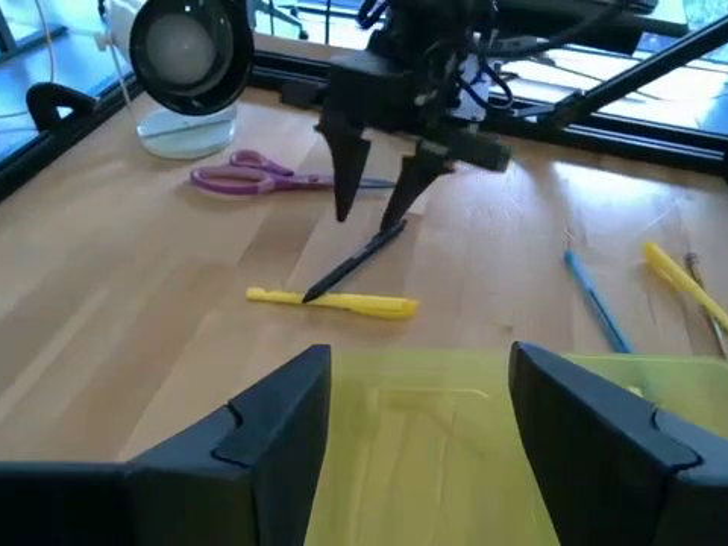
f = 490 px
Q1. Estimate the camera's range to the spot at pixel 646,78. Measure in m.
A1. 0.536 m

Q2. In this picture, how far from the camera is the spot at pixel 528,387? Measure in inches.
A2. 3.6 in

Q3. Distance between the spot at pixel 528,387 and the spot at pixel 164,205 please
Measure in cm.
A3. 44.8 cm

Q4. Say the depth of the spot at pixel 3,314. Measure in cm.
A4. 36.5 cm

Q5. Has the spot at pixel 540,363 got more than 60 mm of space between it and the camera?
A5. yes

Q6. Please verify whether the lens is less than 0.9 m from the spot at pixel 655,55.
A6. yes

